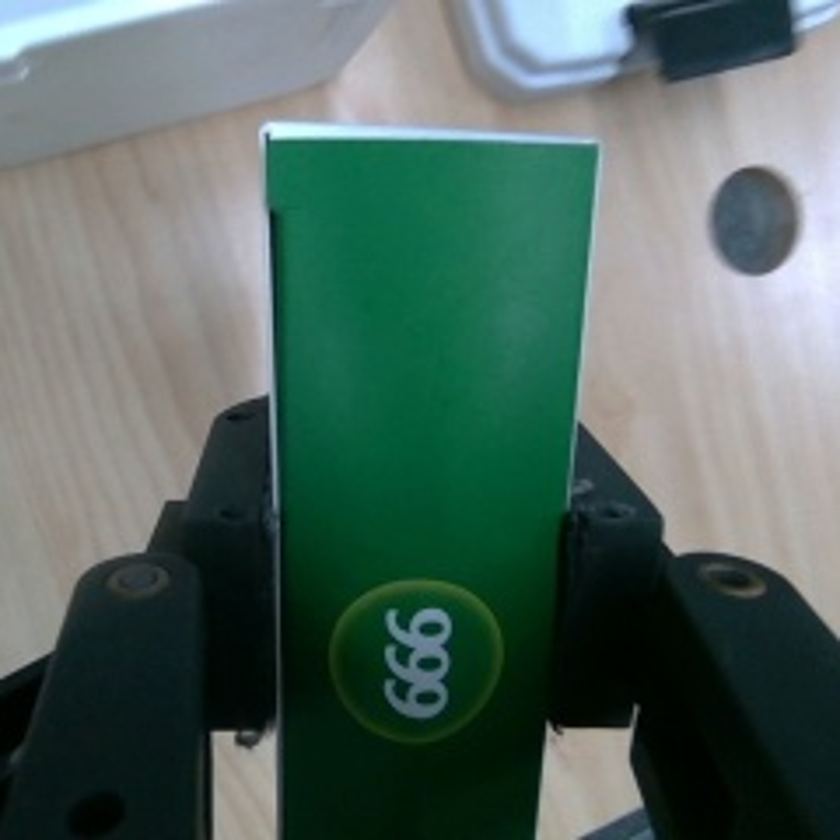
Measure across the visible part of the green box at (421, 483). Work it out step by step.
Real size: about 3.0 cm
Endpoints: (274, 483), (568, 483)
Size in the image = 568 - 274 = 294 px
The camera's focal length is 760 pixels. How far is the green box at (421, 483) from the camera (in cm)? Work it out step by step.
Distance = focal length * real size / size in the image = 760 * 3.0 / 294 = 7.8 cm
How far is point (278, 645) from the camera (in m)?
0.082
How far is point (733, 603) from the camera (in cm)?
6.9
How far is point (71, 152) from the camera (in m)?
0.281
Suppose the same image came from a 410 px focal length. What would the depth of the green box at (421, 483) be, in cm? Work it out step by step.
Distance = focal length * real size / size in the image = 410 * 3.0 / 294 = 4.2 cm
